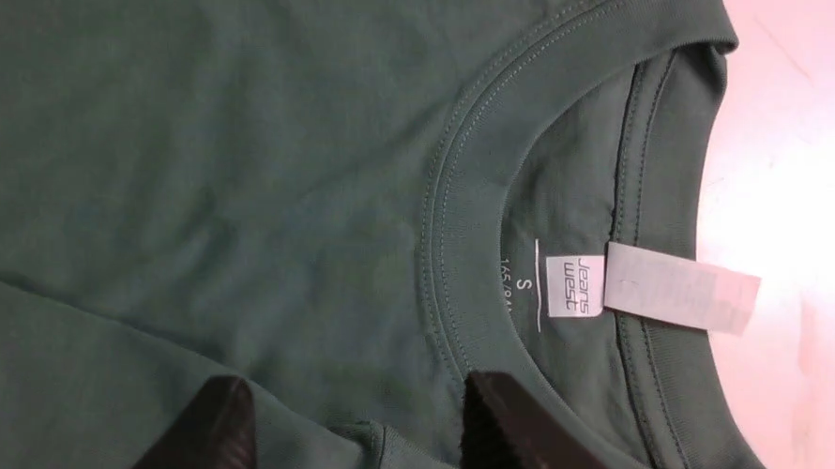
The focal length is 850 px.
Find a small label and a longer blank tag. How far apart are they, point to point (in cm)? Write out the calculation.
Small label: at (572, 271), depth ≈ 28.0 cm
Longer blank tag: at (664, 287), depth ≈ 27.9 cm
Gap in the image plane ≈ 3.0 cm
Depth gap = 28.0 - 27.9 = 0.1 cm
Total distance = √(gap in the image plane² + depth gap²) = √(3.0² + 0.1²) = 3.0 cm
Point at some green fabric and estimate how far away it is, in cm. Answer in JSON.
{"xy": [143, 104], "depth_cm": 27.8}
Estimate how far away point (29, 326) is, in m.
0.267
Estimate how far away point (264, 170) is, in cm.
27.9
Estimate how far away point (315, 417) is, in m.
0.271
